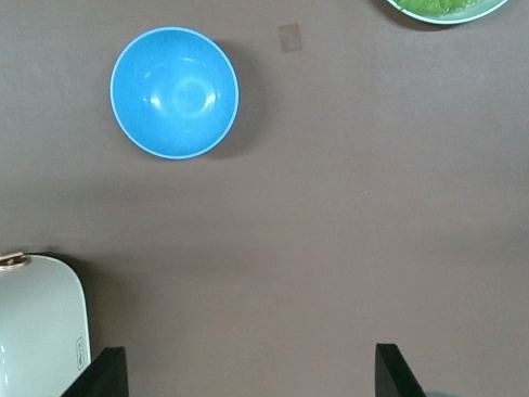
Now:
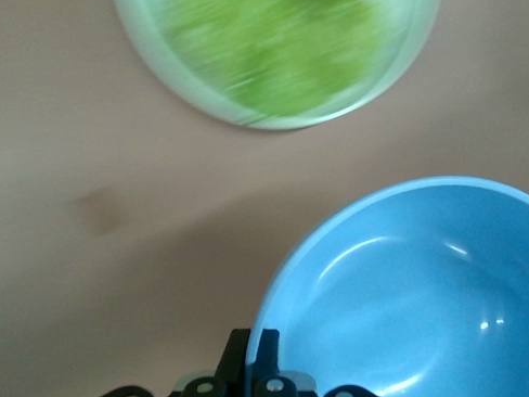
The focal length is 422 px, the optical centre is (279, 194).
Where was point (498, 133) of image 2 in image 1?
out of view
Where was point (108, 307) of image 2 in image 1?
[272, 95]
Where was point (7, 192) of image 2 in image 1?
[246, 6]
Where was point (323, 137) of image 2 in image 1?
[435, 39]
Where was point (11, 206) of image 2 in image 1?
[245, 14]
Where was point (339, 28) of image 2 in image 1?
out of view
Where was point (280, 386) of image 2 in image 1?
on the gripper
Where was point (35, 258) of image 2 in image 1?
[245, 49]
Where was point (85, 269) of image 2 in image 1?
[268, 67]
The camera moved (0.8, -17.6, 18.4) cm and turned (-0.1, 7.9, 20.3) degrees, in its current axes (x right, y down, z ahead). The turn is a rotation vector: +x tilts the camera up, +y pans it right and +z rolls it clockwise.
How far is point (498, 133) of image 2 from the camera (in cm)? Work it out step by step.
Match in image 1: out of view, so can't triangulate
Depth by eye ≈ 33.6 cm
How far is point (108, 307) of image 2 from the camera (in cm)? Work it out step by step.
Match in image 1: (272, 95)
Lens distortion: small
Without the rotation = (272, 95) rotated by (0.1, -7.9, -20.3) degrees = (180, 112)
Shift in y = 112 − 307 = -195 px
Pixels from centre = 112 − 194 = -82 px
Depth = (focal length × move down − pixels from centre × move ahead) / shift = (422 × (-17.6) − (-82) × 18.4) / (-195) = (-7427.2 − (-1508.8)) / (-195) = -5918.4 / (-195) = 30.4 cm
